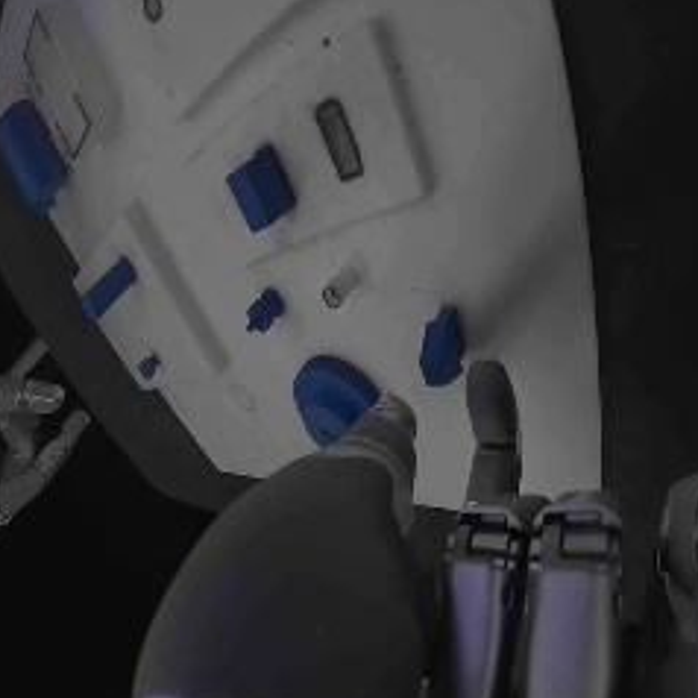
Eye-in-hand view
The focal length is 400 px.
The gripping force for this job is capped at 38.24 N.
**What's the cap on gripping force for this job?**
38.24 N

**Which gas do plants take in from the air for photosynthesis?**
Carbon dioxide

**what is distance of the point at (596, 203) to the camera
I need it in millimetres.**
112

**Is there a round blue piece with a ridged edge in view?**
Yes, there is a round blue piece with a ridged edge.

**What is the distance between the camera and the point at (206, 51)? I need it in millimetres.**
142

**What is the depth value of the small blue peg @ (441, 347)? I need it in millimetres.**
145

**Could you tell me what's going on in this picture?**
A robotic hand is reaching over a pale board on which several blue parts, including a ridged round one, are scattered.

